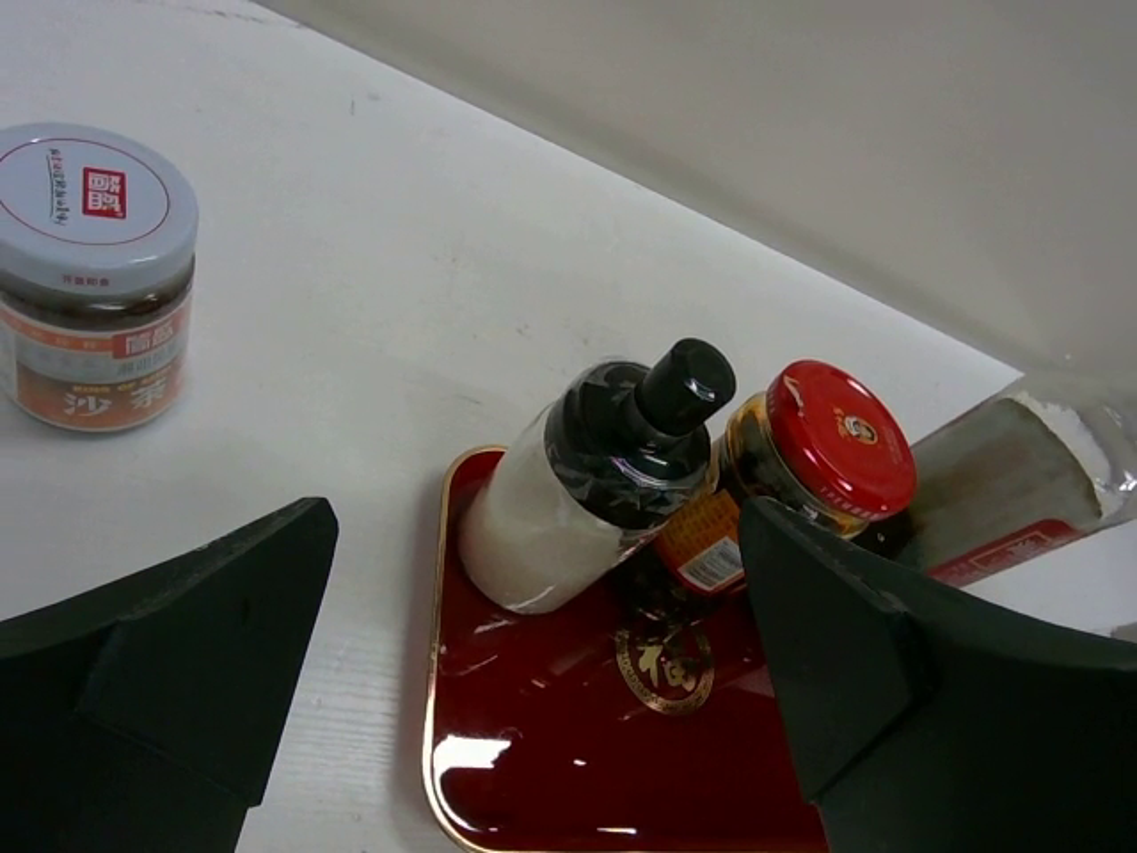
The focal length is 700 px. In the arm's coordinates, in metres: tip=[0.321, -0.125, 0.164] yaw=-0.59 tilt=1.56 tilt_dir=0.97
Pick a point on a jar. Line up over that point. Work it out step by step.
Jar: pixel (96, 208)
Spot straight below the gripper: (349, 707)
Gap right in the picture ≈ -0.121 m
Gap up in the picture ≈ 0.102 m
Picture right, in the arm's axes = (cos(yaw), sin(yaw)) = (cos(-0.59), sin(-0.59)) = (0.831, -0.556)
Picture up, in the arm's axes = (-sin(yaw), cos(yaw)) = (0.556, 0.831)
Move = gap right × picture right + gap up × picture up = -0.121 × (0.831, -0.556) + 0.102 × (0.556, 0.831) = (-0.044, 0.152) m
Goal = tip + move = (0.321, -0.125) + (-0.044, 0.152) = (0.277, 0.027) m
Distance to move = √((-0.044)² + 0.152²) = 0.158 m
Lined up already (within 0.02 m)? 0.158 ≥ 0.02, so no
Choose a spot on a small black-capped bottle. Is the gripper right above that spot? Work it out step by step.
Small black-capped bottle: pixel (613, 457)
Spot straight below the gripper: (349, 707)
Gap right in the picture ≈ 0.045 m
Gap up in the picture ≈ 0.053 m
Picture right, in the arm's axes = (cos(yaw), sin(yaw)) = (cos(-0.59), sin(-0.59)) = (0.831, -0.556)
Picture up, in the arm's axes = (-sin(yaw), cos(yaw)) = (0.556, 0.831)
Move = gap right × picture right + gap up × picture up = 0.045 × (0.831, -0.556) + 0.053 × (0.556, 0.831) = (0.067, 0.019) m
Goal = tip + move = (0.321, -0.125) + (0.067, 0.019) = (0.388, -0.106) m
Distance to move = √(0.067² + 0.019²) = 0.070 m
Lined up (within 0.02 m)? 0.070 ≥ 0.02, so no
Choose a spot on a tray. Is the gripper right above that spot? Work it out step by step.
Tray: pixel (587, 733)
Spot straight below the gripper: (349, 707)
Gap right in the picture ≈ 0.098 m
Gap up in the picture ≈ 0.002 m
Picture right, in the arm's axes = (cos(yaw), sin(yaw)) = (cos(-0.59), sin(-0.59)) = (0.831, -0.556)
Picture up, in the arm's axes = (-sin(yaw), cos(yaw)) = (0.556, 0.831)
Move = gap right × picture right + gap up × picture up = 0.098 × (0.831, -0.556) + 0.002 × (0.556, 0.831) = (0.083, -0.053) m
Goal = tip + move = (0.321, -0.125) + (0.083, -0.053) = (0.404, -0.178) m
Distance to move = √(0.083² + (-0.053)²) = 0.098 m
Lined up (within 0.02 m)? 0.098 ≥ 0.02, so no
